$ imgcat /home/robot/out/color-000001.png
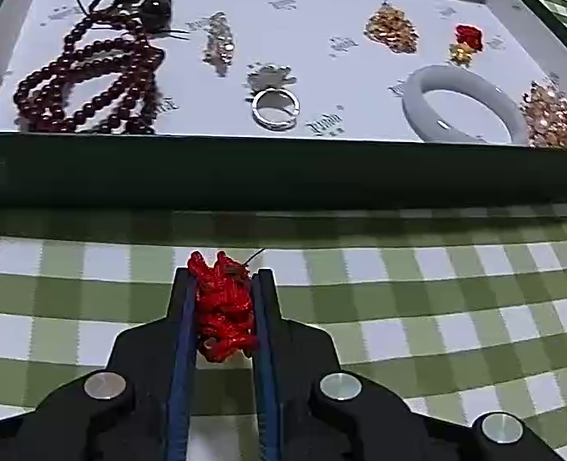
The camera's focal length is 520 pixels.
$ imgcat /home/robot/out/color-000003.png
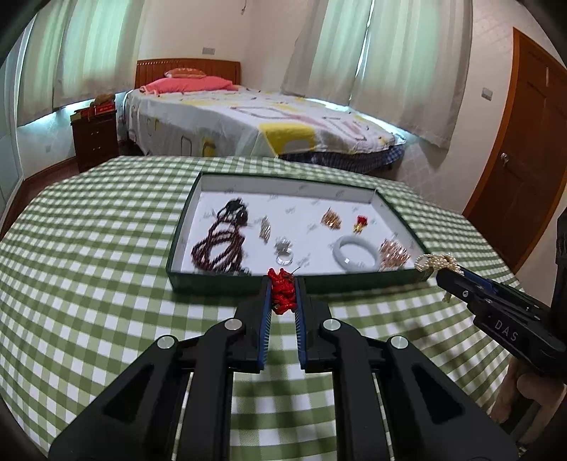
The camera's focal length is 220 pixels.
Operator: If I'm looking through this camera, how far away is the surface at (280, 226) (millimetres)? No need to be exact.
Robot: approximately 307 mm
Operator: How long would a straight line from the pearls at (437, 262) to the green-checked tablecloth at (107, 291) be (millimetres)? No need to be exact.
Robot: approximately 335 mm
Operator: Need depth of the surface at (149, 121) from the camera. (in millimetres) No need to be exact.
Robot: approximately 1006 mm
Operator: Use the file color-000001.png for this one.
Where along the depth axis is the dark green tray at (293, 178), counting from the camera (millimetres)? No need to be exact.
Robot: approximately 172 mm
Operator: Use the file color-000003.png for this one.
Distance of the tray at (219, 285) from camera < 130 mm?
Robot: no
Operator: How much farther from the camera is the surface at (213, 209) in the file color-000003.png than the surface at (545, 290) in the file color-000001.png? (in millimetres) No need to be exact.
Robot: 119 mm
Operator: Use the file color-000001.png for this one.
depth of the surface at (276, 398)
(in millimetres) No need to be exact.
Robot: approximately 80 mm
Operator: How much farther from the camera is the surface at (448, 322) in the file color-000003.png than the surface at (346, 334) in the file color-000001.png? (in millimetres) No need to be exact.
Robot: 46 mm
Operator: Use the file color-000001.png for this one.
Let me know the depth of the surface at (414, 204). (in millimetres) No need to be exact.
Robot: approximately 202 mm
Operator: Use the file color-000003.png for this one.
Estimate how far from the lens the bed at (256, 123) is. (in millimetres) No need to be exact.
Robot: approximately 536 mm
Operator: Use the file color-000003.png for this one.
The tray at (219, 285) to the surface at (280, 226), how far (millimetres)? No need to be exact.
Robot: approximately 140 mm
